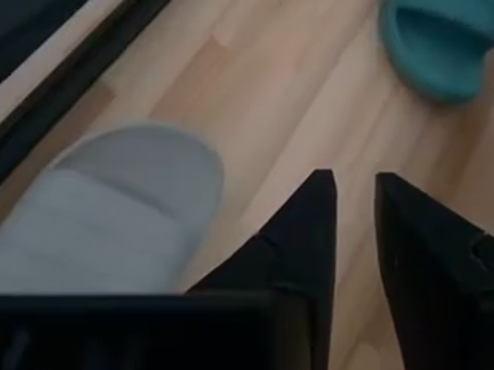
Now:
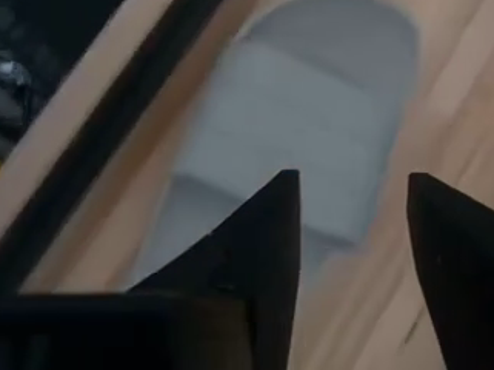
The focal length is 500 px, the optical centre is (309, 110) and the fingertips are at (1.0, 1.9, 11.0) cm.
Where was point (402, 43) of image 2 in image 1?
[208, 171]
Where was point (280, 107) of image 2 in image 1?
[80, 224]
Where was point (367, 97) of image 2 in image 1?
[166, 220]
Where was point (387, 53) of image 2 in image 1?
[189, 181]
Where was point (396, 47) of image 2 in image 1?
[198, 175]
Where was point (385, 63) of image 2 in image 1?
[190, 188]
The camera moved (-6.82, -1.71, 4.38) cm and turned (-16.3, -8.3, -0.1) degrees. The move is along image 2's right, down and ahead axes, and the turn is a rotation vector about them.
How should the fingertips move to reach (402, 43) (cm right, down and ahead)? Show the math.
In image 1: (208, 171)
Lens distortion: small
Corrected for the turn = (208, 171) rotated by (16.3, 8.3, 0.1) degrees = (282, 28)
Parallax in x = 282 - 402 = -120 px
Pixels from centre = 282 - 309 = -27 px
Depth = (focal length × move right - pixels from centre × move ahead) / parallax = (500 × (-6.82) - (-27) × 4.38) / (-120) = (-3410 - (-118.26)) / (-120) = -3291.74 / (-120) = 27.4 cm
Right of the camera = (x - centre x) × depth / focal length = (402 - 309) × 27.4 / 500 = 5.1 cm
Down from the camera = (y - centre y) × depth / focal length = (43 - 110) × 27.4 / 500 = -3.7 cm
Offset = (right, down, depth) - fingertips = (5.1, -3.7, 27.4) - (1.0, 1.9, 11.0) = (4.1, -5.6, 16.4) cm
Is that point where the fingertips would close? no
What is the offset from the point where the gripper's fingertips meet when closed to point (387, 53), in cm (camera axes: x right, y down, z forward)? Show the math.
In image 1: (189, 181)
Lens distortion: small
Corrected for the turn = (189, 181) rotated by (16.3, 8.3, 0.1) degrees = (264, 37)
Parallax in x = 264 - 387 = -123 px
Pixels from centre = 264 - 309 = -45 px
Depth = (focal length × move right - pixels from centre × move ahead) / parallax = (500 × (-6.82) - (-45) × 4.38) / (-123) = (-3410 - (-197.1)) / (-123) = -3212.9 / (-123) = 26.1 cm
Right of the camera = (x - centre x) × depth / focal length = (387 - 309) × 26.1 / 500 = 4.1 cm
Down from the camera = (y - centre y) × depth / focal length = (53 - 110) × 26.1 / 500 = -3.0 cm
Offset = (right, down, depth) - fingertips = (4.1, -3.0, 26.1) - (1.0, 1.9, 11.0) = (3.1, -4.9, 15.1) cm
Is that point where the fingertips would close? no
